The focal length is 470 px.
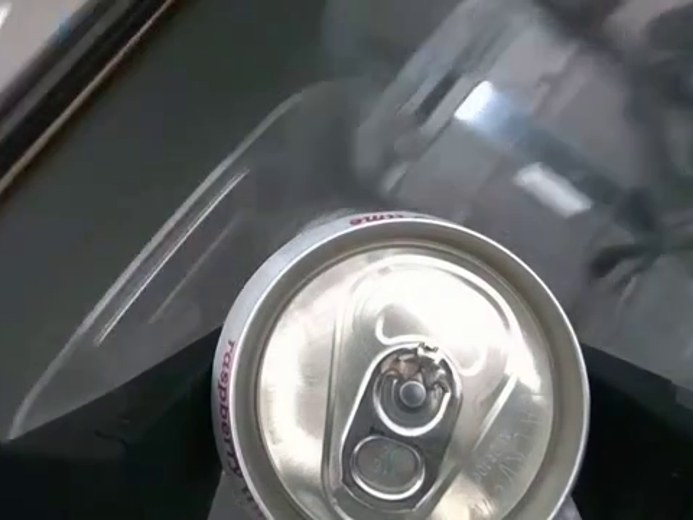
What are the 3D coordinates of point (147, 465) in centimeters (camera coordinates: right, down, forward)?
(-2.6, 2.7, 6.2)

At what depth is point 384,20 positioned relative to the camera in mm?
277

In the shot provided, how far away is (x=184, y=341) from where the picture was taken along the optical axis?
0.245m

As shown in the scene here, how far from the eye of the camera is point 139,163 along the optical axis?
10.17 inches

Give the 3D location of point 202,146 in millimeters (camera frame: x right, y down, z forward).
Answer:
(-80, -63, 261)

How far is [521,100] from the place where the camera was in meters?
0.273

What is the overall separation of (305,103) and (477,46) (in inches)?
4.26

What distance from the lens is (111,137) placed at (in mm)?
260

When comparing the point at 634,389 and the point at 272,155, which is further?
the point at 272,155

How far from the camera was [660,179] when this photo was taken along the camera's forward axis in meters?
0.268

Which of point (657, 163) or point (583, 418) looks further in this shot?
point (657, 163)

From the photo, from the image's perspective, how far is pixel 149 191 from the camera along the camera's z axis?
0.256 meters

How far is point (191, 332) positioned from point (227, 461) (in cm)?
18.5

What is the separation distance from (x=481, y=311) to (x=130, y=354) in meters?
0.218

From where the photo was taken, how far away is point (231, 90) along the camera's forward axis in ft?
0.876

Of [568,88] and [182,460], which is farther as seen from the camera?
[568,88]

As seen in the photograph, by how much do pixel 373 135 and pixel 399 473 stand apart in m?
0.220

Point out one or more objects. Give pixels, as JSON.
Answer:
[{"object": "pinkish can", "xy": [407, 379]}]
